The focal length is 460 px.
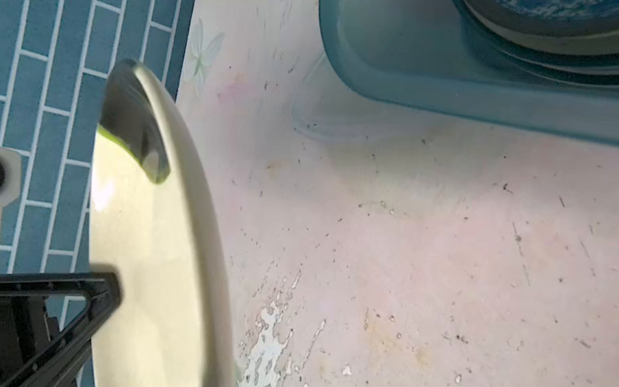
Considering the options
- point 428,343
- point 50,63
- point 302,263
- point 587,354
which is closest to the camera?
point 587,354

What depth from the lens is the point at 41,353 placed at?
203 millimetres

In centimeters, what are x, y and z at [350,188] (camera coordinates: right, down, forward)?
(2.9, -0.4, 35.3)

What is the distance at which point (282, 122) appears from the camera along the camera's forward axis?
1.420ft

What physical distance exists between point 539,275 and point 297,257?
7.44 inches

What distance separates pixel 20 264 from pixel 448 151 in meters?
0.59

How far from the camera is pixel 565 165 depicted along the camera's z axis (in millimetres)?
244

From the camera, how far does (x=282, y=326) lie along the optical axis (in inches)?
15.47

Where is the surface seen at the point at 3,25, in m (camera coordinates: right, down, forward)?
(-0.400, -0.204, 0.548)

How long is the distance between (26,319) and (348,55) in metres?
0.20

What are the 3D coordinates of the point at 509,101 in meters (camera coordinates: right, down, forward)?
(0.071, -0.032, 0.178)

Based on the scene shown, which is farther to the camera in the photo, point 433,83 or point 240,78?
point 240,78

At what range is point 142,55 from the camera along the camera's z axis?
2.178 ft

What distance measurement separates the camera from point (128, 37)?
25.48 inches

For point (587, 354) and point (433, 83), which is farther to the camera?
point (587, 354)

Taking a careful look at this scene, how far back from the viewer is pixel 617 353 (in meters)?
0.22

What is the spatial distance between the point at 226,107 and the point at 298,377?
0.29 metres

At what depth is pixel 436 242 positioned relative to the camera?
29.3 centimetres

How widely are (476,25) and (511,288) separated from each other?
12.5cm

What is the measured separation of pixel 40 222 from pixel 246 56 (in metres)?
0.38

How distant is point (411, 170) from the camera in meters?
0.31

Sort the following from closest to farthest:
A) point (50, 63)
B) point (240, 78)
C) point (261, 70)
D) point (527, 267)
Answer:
point (527, 267) < point (261, 70) < point (240, 78) < point (50, 63)

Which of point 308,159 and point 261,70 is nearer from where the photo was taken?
point 308,159
